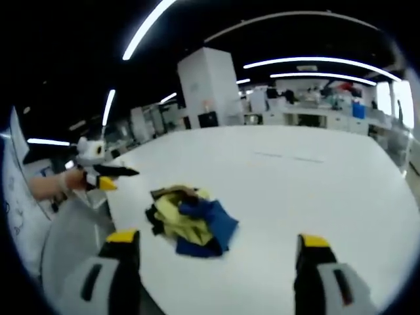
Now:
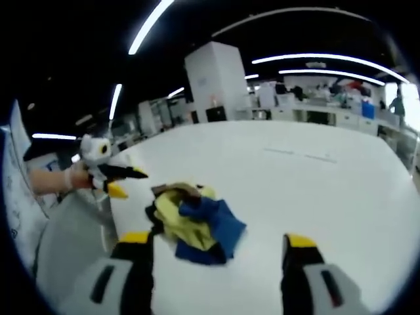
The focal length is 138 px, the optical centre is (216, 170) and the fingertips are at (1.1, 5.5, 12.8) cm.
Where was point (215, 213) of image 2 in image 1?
[211, 211]
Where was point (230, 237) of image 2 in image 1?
[225, 232]
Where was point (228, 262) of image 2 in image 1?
[223, 254]
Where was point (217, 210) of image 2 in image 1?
[212, 209]
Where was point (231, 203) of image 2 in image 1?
[224, 202]
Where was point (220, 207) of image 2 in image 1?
[215, 207]
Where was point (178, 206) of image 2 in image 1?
[177, 206]
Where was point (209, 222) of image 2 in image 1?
[206, 219]
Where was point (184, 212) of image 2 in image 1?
[183, 211]
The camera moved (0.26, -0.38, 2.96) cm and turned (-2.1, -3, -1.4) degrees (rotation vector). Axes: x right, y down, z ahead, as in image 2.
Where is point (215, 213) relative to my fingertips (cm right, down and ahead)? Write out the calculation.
Match in image 1: (211, 211)
Lens distortion: small
With the camera's turn undone = (211, 211) rotated by (2.1, 3, 1.4) degrees = (217, 205)
Shift in y = 205 - 213 = -8 px, too small to triangulate
Estimated depth ~ 20.4 cm
Right of the camera ~ -0.1 cm
Down from the camera ~ 6.5 cm
Offset = (right, down, depth) - fingertips = (-0.1, 6.5, 20.4) - (1.1, 5.5, 12.8) = (-1.2, 1.0, 7.6) cm
Between the fingers? no
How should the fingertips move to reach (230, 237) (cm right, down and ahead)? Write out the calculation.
Match in image 1: (225, 232)
Lens distortion: too large to triangulate
Estimated depth ~ 19.1 cm
Right of the camera ~ 2.2 cm
Down from the camera ~ 10.1 cm
Offset = (right, down, depth) - fingertips = (2.2, 10.1, 19.1) - (1.1, 5.5, 12.8) = (1.1, 4.6, 6.3) cm
Between the fingers? no
